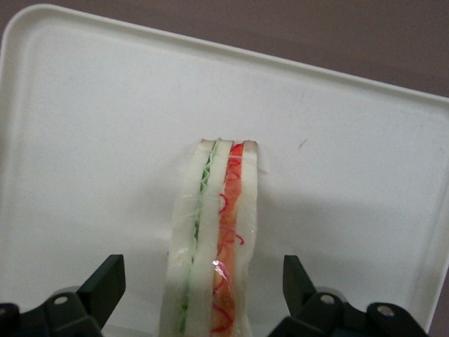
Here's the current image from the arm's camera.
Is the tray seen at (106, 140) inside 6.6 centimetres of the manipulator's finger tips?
Nope.

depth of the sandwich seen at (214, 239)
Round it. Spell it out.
Fourteen centimetres.

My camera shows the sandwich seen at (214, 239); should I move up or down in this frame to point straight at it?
Up.

